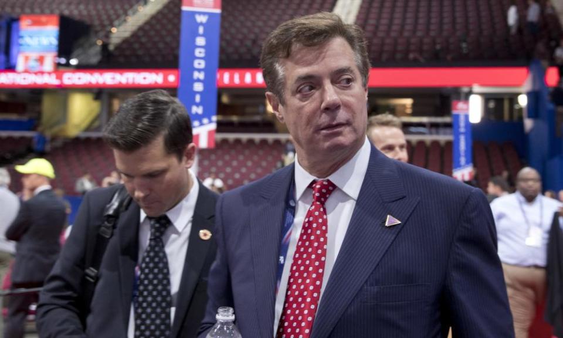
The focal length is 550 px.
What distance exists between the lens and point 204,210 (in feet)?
6.98

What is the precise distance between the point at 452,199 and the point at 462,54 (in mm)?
14530

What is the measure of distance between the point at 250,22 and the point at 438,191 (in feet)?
58.7

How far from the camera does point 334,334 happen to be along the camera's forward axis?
1321 mm

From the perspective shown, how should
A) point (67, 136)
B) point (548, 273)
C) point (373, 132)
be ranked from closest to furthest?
point (373, 132), point (548, 273), point (67, 136)

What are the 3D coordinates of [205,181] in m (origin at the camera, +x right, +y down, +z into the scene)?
(-1.78, 0.28, 12.95)

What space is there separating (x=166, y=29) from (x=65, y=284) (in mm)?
17577

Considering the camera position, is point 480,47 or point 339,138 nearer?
point 339,138

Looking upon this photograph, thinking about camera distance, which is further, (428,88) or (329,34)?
(428,88)

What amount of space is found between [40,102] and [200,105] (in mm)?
18527

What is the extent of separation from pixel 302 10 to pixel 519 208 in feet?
49.6

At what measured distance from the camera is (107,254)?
6.61 feet

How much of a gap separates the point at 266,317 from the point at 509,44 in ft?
49.9

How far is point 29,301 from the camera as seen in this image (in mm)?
5027

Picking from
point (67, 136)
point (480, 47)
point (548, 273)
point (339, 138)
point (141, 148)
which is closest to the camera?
point (339, 138)

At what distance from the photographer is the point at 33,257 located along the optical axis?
16.7ft

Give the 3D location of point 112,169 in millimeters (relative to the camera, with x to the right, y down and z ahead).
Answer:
(-4921, 26, 16156)

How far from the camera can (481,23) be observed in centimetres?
1694

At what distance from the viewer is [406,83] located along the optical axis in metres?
14.5

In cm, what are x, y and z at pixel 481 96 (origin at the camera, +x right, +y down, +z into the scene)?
(639, -232, 1770)

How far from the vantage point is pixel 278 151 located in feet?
54.4

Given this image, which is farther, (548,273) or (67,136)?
(67,136)

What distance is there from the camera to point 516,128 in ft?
54.7
